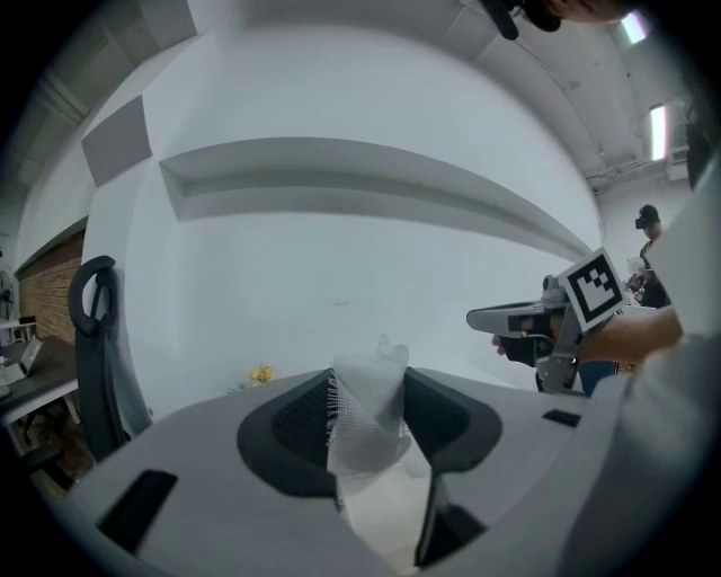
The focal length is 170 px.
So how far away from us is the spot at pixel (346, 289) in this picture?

52.1 cm

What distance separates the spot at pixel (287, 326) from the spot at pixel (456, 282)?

62.6 cm

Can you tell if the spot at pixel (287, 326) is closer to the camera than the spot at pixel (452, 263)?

Yes

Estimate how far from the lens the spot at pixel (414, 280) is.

57.4 cm

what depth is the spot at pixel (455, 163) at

43.2 cm

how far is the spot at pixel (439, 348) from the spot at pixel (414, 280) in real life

29.1 cm

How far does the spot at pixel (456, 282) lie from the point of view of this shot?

61.9 cm

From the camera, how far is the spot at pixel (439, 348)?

60.3 cm

